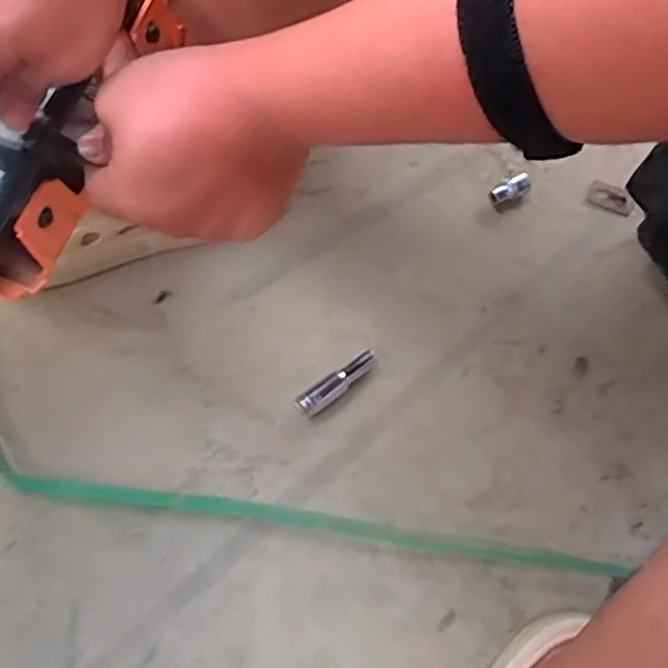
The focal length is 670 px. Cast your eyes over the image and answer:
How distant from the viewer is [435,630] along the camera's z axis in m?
0.517

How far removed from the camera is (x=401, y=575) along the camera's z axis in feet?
1.741

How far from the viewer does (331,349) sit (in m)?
0.613

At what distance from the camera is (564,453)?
22.40 inches

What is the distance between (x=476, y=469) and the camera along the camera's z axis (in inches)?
22.17

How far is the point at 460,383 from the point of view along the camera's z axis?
596 mm

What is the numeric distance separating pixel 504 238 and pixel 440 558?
1.004ft

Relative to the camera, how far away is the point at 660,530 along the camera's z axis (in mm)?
537

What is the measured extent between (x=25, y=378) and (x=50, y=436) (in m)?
0.056

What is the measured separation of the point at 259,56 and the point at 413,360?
1.219ft

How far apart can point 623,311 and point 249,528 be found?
0.385 metres

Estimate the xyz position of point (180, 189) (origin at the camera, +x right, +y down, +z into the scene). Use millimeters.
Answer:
(-70, -66, 309)

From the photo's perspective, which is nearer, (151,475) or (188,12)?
(188,12)

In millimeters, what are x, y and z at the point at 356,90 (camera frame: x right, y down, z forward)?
(8, -90, 250)

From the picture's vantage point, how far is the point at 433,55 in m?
0.224

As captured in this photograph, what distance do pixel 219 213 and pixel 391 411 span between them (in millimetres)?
308

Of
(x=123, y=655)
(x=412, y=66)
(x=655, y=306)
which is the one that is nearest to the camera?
(x=412, y=66)

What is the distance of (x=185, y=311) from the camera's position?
0.612m

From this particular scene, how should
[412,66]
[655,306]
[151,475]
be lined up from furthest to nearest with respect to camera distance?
[655,306], [151,475], [412,66]

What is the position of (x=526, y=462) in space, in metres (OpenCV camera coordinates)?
(0.160, 0.107, 0.563)

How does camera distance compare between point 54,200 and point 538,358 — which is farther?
point 538,358

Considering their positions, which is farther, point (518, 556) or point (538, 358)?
point (538, 358)

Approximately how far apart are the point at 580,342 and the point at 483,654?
277 mm
